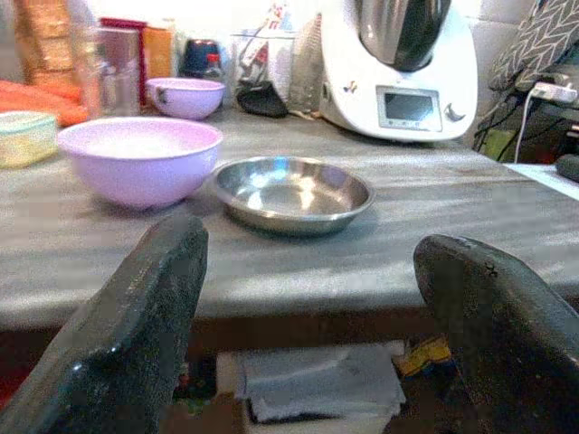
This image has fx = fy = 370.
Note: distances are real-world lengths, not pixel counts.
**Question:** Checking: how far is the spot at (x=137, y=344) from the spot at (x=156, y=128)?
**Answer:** Roughly 384 mm.

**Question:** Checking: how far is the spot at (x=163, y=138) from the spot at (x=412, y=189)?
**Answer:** Roughly 303 mm.

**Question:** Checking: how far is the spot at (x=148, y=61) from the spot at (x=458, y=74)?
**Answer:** Roughly 598 mm.

